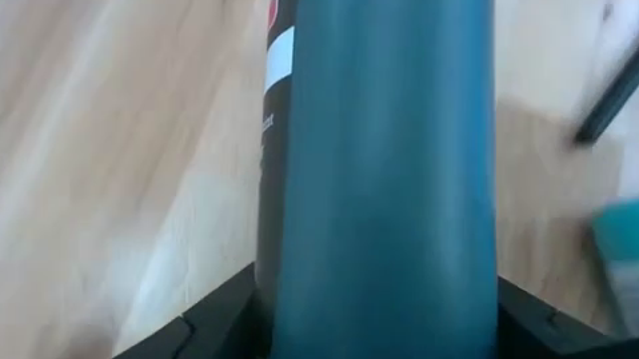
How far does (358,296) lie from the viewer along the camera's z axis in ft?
0.219

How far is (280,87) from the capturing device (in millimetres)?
83

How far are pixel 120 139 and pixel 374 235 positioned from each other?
0.091 m

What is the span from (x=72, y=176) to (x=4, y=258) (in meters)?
0.028

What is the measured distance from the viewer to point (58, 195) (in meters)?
0.119

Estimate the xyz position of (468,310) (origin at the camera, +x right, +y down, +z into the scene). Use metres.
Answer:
(0.024, 0.021, 0.069)

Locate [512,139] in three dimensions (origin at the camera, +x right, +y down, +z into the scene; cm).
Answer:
(6.4, -1.3, 14.5)

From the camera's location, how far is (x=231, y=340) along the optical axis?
0.219 feet

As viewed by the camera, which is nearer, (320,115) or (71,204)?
(320,115)

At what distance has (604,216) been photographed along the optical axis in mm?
122

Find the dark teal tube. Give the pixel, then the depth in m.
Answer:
[384,188], 0.070 m

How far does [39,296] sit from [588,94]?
0.606 feet

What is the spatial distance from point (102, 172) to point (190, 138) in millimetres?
27

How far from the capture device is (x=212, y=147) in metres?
0.130

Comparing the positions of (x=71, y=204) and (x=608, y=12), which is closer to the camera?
(x=71, y=204)

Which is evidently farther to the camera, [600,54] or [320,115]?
[600,54]

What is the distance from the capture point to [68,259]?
0.115 metres

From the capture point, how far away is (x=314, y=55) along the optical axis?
79 mm
